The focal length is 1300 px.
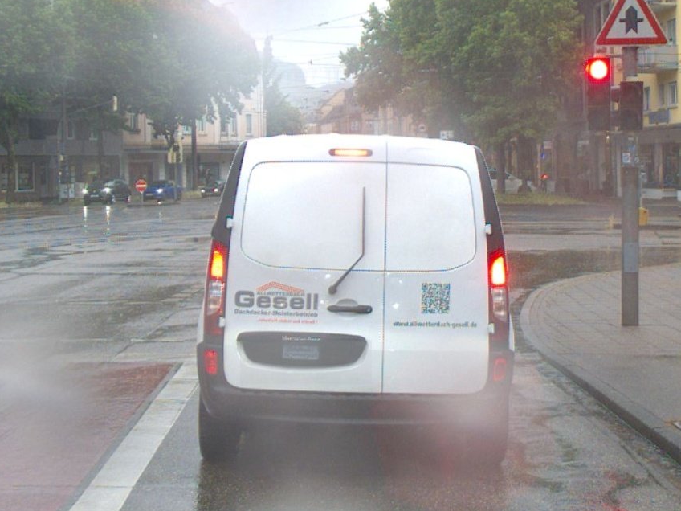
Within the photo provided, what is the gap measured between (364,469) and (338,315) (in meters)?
0.78

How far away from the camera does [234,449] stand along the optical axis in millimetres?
6762

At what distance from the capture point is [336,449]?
6792 mm

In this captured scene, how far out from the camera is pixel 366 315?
682 centimetres

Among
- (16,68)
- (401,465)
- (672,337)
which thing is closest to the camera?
(401,465)

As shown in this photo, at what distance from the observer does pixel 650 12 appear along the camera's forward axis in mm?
14607

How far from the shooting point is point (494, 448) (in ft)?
22.2

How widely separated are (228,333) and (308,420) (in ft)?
2.01

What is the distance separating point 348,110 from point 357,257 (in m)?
0.75

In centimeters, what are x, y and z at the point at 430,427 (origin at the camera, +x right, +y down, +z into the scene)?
(47, 87, 692)

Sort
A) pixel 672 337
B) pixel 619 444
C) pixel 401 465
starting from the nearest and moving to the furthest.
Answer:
pixel 401 465
pixel 619 444
pixel 672 337

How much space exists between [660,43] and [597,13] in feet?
2.61

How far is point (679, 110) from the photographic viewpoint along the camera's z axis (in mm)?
11714

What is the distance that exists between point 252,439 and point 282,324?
1.93 feet

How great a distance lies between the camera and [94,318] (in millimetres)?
6825

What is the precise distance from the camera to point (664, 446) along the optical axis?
25.9 feet

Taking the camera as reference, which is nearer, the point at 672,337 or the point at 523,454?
the point at 523,454

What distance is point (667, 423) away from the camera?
8.26 metres

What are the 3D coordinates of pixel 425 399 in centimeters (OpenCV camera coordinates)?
(44, 71, 680)

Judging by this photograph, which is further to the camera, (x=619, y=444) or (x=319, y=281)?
(x=619, y=444)

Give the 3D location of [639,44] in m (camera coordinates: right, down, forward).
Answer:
(3.41, -2.29, 14.61)

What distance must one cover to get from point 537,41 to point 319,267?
5643cm

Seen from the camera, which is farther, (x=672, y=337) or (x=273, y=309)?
(x=672, y=337)
